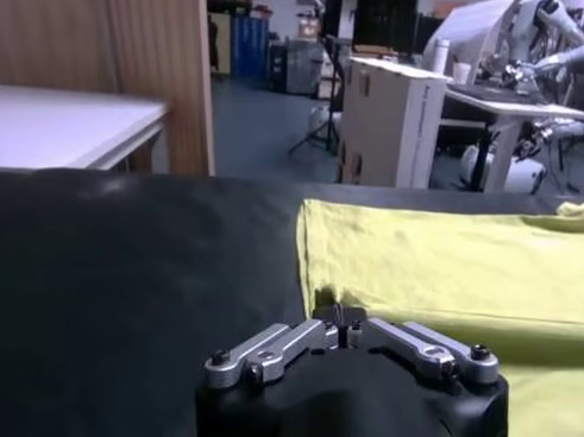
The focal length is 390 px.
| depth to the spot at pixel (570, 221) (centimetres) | 43.0 |
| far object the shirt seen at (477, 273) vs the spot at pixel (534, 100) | spot at pixel (534, 100) |
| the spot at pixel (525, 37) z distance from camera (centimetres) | 237.2 |
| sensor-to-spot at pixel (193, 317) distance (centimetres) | 28.2 |
